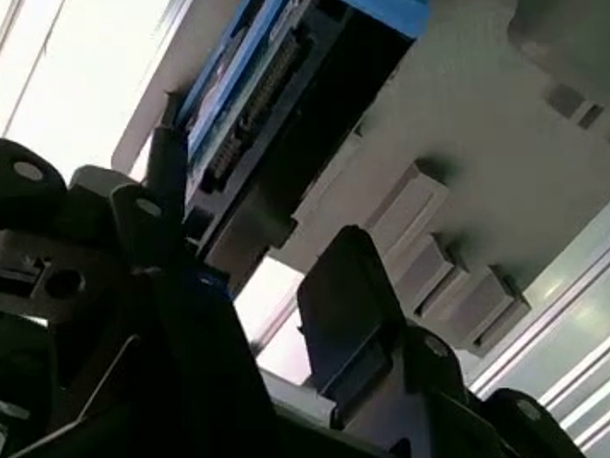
Input: What's the extra depth of the spot at (578, 178) beyond the spot at (335, 277)?
(a) 898 mm (b) 523 mm (c) 177 mm (d) 304 mm
Output: c
Input: depth check: the spot at (455, 327) vs the disk at (277, 60), which is farther
(a) the disk at (277, 60) (b) the spot at (455, 327)
Output: b
Input: Give me the range from the camera to the spot at (410, 7).
(a) 125 mm (b) 82 mm (c) 189 mm (d) 286 mm
Output: a
Input: I'd like to know the distance between the spot at (455, 327) and the disk at (277, 60).
(a) 162 mm (b) 229 mm
Output: b
Input: Say the depth of the spot at (134, 21).
(a) 277 mm (b) 141 mm (c) 1069 mm (d) 544 mm
Output: a
